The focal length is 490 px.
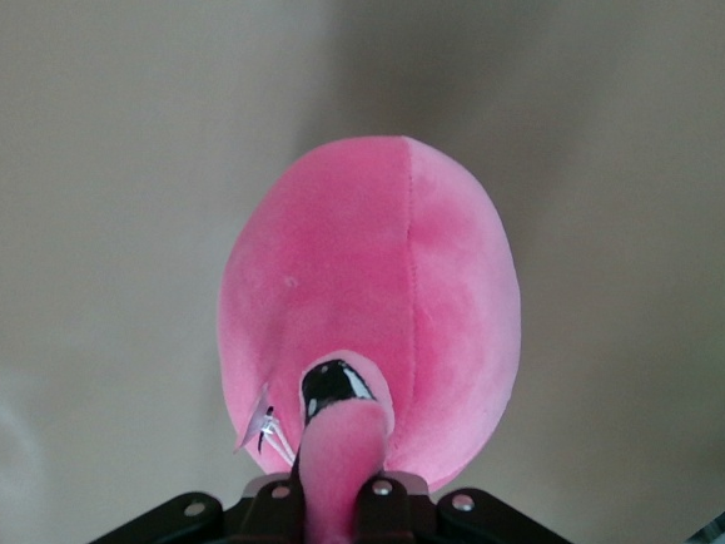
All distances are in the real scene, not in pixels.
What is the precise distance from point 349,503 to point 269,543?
0.029 m

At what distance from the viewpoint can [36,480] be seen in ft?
2.243

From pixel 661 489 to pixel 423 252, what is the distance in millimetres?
832

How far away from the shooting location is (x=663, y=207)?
0.458 meters

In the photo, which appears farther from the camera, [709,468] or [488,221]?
[709,468]

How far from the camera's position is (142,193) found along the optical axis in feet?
1.426

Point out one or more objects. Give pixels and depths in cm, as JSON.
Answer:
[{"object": "round pink toy", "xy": [372, 308], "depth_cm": 16.3}]

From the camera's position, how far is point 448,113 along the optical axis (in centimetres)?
40.0

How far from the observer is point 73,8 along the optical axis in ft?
1.144

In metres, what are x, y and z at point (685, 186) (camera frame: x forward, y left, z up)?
(0.445, -0.304, 0.081)

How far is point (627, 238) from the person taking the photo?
18.82 inches

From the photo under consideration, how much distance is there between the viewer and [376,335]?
16.0 centimetres

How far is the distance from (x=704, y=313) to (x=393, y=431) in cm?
54.7

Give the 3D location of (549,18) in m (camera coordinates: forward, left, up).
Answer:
(0.360, -0.141, 0.192)

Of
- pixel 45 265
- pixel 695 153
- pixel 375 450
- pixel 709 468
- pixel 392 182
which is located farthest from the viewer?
pixel 709 468

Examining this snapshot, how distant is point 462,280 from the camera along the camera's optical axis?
179mm

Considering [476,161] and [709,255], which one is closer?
[476,161]

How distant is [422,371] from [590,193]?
0.363 meters
